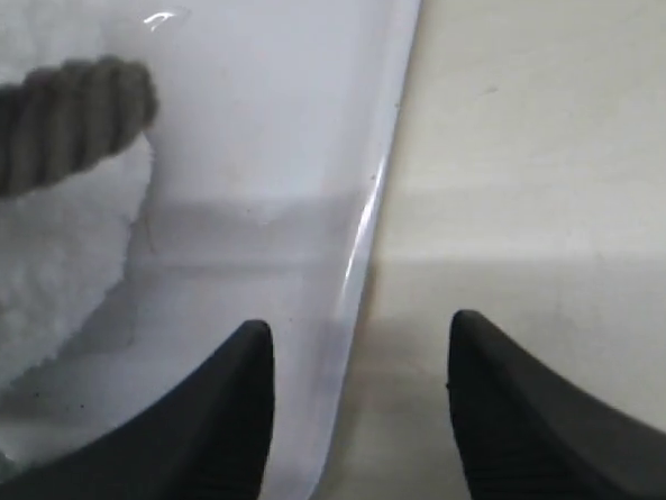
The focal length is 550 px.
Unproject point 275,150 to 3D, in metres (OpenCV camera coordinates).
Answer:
(-0.018, -0.032, 0.176)

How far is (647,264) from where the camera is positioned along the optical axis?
14.8 cm

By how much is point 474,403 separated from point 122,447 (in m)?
0.057

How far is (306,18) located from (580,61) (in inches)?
3.31

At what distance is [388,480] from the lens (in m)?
0.160

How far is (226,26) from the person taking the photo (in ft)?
0.602

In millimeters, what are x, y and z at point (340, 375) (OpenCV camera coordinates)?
(2, 37, 166)

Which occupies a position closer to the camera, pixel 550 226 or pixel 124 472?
pixel 124 472

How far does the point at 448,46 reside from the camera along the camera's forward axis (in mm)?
165

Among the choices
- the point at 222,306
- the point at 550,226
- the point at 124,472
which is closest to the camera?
the point at 124,472

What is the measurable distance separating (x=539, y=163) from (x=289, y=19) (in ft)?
0.298

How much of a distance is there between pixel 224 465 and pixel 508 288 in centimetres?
10.3

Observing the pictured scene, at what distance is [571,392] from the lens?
83mm

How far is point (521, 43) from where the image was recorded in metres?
0.160

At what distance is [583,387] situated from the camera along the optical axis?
0.149 meters

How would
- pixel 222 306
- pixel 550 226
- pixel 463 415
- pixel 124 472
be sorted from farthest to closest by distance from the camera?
pixel 222 306 → pixel 550 226 → pixel 463 415 → pixel 124 472

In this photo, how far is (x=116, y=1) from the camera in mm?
195

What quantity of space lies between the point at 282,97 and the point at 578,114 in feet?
0.291

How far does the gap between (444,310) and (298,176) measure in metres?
0.061

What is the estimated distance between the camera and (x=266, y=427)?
108mm

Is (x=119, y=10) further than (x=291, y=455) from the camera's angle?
Yes

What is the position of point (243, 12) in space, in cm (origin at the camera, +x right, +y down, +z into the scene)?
(-3.0, -7.9, 18.2)

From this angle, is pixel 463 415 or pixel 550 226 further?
pixel 550 226
